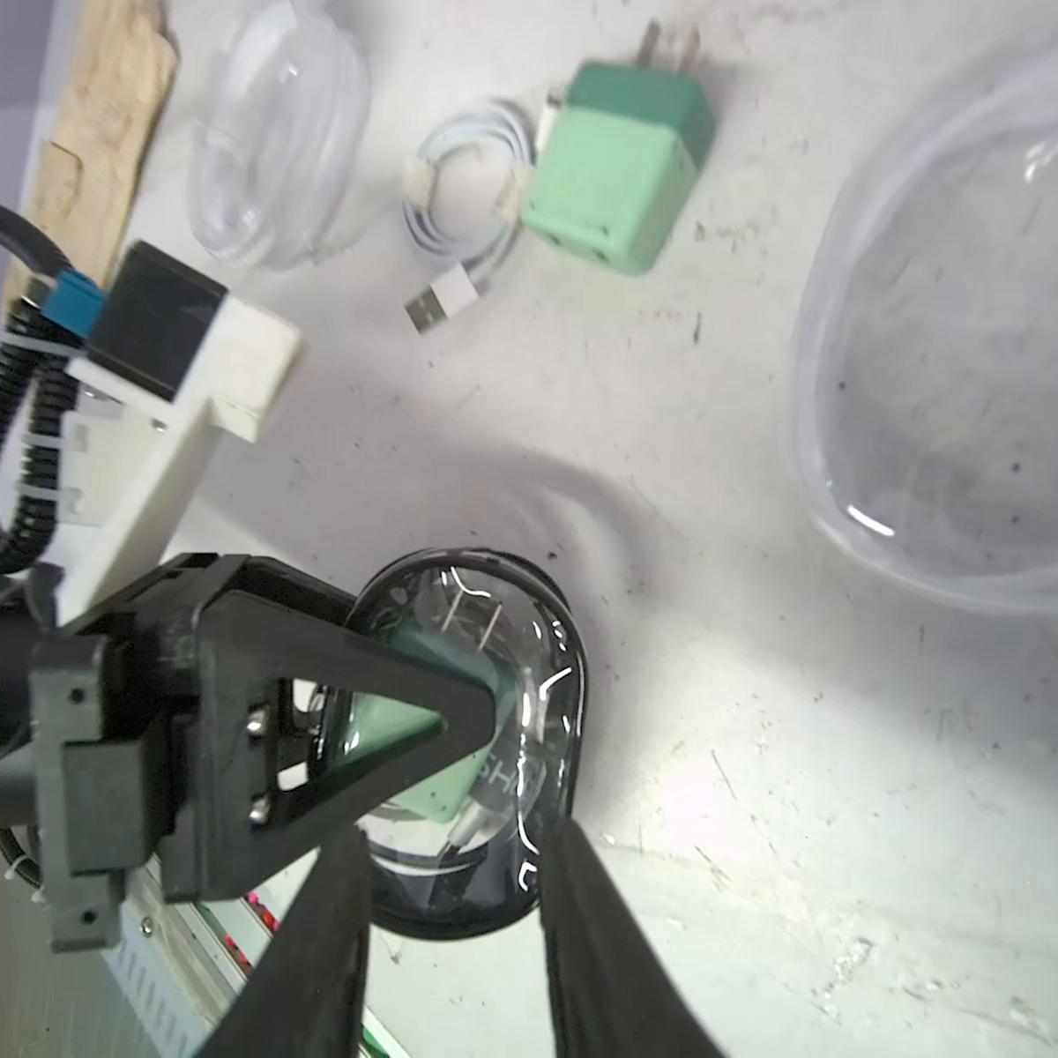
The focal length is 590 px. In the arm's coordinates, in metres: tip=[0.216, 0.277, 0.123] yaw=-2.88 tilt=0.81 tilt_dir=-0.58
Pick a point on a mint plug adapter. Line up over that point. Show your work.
Mint plug adapter: pixel (435, 780)
Going straight down, the gripper lands at: (650, 727)
Error right in the image ≈ -0.048 m
Error up in the image ≈ -0.012 m
Image right, in the arm's axes = (cos(yaw), sin(yaw)) = (cos(-2.88), sin(-2.88)) = (-0.966, -0.259)
Image up, in the arm's axes = (-sin(yaw), cos(yaw)) = (0.259, -0.966)
Move = error right × image right + error up × image up = -0.048 × (-0.966, -0.259) + (-0.012) × (0.259, -0.966) = (0.043, 0.024) m
New position = tip + move = (0.216, 0.277) + (0.043, 0.024) = (0.259, 0.301) m
Distance to move = √(0.043² + 0.024²) = 0.049 m
Lined up before moving (within 0.02 m)? 0.049 ≥ 0.02, so no
